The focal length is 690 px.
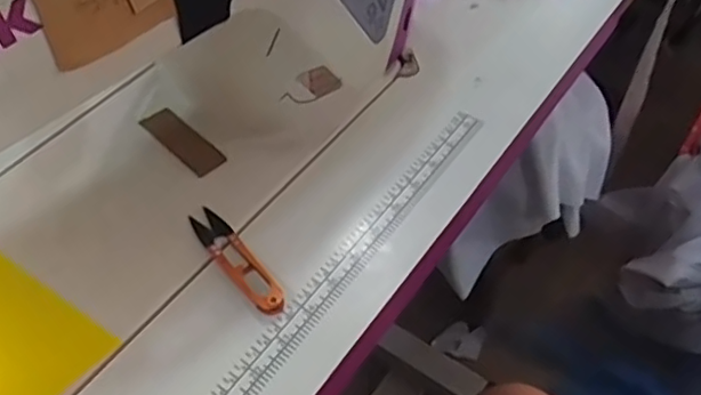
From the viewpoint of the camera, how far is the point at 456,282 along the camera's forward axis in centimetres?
103.3

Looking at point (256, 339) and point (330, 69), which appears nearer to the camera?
point (256, 339)

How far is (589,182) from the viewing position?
998 mm

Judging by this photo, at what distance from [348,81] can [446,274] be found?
55.7 centimetres

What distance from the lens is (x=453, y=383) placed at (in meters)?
1.078

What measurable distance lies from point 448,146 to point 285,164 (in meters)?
0.125

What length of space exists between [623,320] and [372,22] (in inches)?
32.38

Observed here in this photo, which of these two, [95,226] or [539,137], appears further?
[539,137]

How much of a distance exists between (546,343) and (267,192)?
80.8 cm

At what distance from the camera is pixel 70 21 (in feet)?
1.070

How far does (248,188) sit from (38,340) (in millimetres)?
172

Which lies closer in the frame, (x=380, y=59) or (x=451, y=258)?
(x=380, y=59)

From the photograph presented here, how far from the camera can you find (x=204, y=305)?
439 millimetres

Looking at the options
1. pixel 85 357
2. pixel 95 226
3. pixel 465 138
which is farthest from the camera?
pixel 465 138

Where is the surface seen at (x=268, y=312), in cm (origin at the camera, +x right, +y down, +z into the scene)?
(-5.1, 7.2, 43.3)

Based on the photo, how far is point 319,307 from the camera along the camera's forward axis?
43.7 centimetres

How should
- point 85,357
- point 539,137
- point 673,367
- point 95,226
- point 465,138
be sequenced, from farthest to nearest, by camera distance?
point 673,367, point 539,137, point 465,138, point 95,226, point 85,357

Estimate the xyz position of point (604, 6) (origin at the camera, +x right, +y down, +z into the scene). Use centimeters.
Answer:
(24.1, -18.2, 65.2)

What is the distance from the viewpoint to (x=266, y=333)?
1.388 ft

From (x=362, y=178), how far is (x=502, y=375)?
0.763 metres

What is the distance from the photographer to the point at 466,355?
46.69 inches

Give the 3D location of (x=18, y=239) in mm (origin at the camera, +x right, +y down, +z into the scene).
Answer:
(-226, 28, 469)

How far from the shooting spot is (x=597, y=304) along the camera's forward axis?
3.796 feet
